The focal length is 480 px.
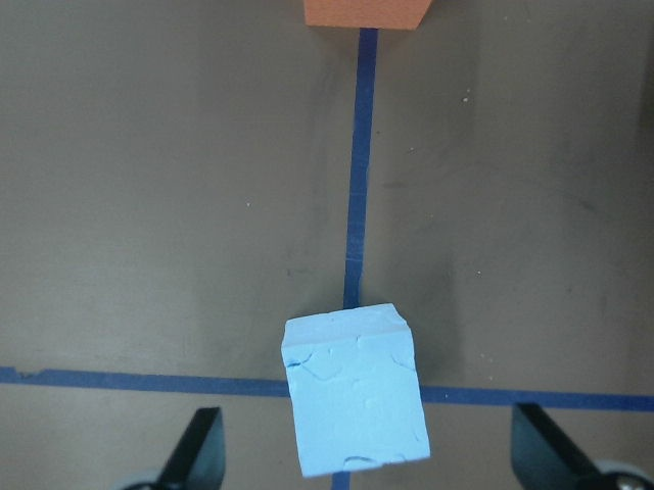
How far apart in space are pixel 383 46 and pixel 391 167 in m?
0.063

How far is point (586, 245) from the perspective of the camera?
261mm

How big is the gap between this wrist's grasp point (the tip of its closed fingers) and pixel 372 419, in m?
0.052

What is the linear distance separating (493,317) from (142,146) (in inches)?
8.33

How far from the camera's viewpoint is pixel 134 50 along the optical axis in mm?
246

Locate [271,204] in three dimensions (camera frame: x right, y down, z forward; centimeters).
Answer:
(-3.1, -2.2, 25.5)

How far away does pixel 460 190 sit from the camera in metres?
0.257

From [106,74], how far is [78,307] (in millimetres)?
126

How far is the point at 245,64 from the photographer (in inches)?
9.76

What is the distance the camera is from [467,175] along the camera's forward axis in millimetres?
256

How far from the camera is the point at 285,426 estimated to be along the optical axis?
0.879 ft

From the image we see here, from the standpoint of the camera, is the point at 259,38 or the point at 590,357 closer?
the point at 259,38

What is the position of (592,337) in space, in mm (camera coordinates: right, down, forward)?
(148, 52, 267)

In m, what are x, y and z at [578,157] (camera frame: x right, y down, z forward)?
(0.135, -0.047, 0.256)

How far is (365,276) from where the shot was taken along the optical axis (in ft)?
0.854

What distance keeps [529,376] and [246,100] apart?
218 mm

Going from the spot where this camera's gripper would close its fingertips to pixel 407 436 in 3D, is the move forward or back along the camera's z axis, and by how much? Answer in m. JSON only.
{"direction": "forward", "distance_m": 0.049}

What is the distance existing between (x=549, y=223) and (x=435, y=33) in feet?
0.389

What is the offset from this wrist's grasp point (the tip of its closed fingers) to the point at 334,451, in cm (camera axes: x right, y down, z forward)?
(-0.9, 3.3, 4.9)

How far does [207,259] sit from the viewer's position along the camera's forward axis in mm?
258

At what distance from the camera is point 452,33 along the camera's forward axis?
0.815 ft

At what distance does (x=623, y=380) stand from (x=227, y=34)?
29.0 centimetres

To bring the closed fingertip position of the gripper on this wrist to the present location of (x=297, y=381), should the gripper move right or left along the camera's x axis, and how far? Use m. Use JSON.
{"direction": "left", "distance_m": 0.025}
